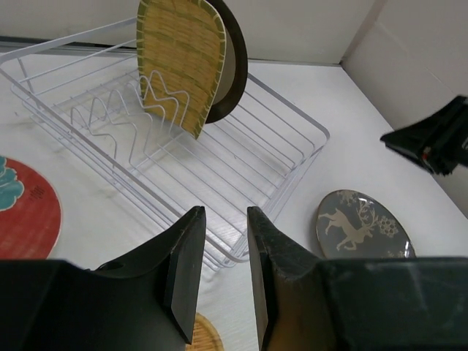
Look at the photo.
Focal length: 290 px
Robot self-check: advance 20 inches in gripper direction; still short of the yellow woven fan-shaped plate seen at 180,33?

no

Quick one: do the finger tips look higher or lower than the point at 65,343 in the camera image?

higher

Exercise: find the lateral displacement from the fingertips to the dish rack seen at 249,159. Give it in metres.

0.033 metres right

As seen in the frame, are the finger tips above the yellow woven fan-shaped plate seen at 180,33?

no

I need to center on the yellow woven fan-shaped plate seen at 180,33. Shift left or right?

left

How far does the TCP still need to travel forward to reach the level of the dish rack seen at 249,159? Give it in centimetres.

30.1 centimetres

